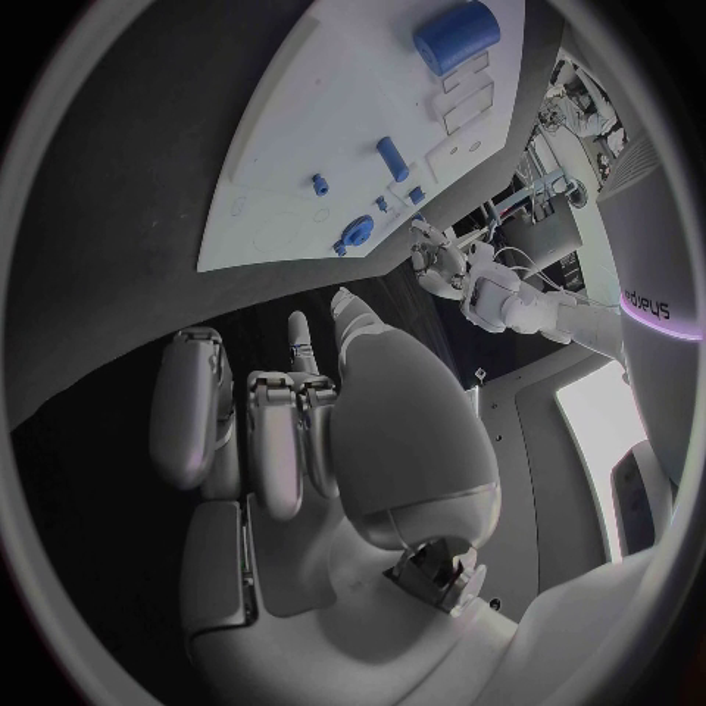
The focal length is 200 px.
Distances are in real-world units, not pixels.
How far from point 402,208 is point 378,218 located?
55mm

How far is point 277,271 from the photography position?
1.005 feet

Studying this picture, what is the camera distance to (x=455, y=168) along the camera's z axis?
0.841ft

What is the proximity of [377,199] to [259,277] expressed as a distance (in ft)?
0.681

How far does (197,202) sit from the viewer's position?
11.9cm

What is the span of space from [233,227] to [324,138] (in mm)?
111

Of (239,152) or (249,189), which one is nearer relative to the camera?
(239,152)

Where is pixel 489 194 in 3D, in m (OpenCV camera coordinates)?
(0.468, -0.419, 0.479)

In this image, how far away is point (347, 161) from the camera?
0.508 feet

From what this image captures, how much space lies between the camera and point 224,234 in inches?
6.45

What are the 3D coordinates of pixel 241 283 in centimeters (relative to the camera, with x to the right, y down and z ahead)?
(-16.1, -8.4, 26.8)

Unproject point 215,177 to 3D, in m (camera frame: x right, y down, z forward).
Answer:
(-0.105, -0.111, 0.112)

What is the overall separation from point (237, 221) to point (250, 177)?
58 millimetres

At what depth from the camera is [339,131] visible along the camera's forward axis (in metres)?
0.119

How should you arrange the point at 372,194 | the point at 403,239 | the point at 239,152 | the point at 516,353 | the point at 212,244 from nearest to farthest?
the point at 239,152
the point at 212,244
the point at 372,194
the point at 403,239
the point at 516,353

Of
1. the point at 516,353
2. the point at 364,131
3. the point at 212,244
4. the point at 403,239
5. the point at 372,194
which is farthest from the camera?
the point at 516,353

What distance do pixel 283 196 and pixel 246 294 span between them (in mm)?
180

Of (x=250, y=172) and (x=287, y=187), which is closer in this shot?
(x=250, y=172)

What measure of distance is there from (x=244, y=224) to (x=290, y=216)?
2.17 inches

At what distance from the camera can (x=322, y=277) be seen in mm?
460

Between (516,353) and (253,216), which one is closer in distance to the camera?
(253,216)

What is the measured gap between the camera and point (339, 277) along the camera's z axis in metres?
0.525

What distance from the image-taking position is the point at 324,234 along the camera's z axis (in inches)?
11.07
